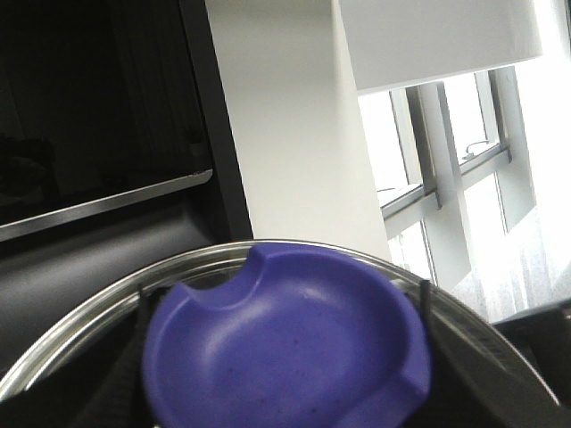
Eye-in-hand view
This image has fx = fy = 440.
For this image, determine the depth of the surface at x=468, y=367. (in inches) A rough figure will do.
3in
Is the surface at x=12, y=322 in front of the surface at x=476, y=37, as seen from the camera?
yep
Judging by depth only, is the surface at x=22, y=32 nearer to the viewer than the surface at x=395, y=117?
yep
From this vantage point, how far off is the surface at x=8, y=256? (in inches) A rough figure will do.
15in
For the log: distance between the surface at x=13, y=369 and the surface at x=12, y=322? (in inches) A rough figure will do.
12in
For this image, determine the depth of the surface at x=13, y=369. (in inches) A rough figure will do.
5in
